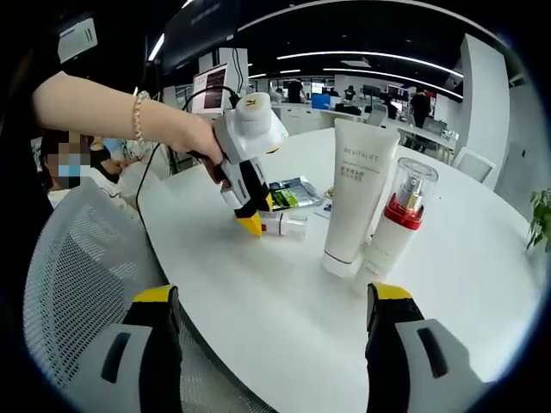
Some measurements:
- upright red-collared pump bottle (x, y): column 396, row 228
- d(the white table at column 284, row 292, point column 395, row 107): 444.7 cm
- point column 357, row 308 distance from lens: 18.0 cm
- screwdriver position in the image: no screwdriver in this image
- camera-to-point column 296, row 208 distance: 35.8 cm
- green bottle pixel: no green bottle visible
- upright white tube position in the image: column 350, row 198
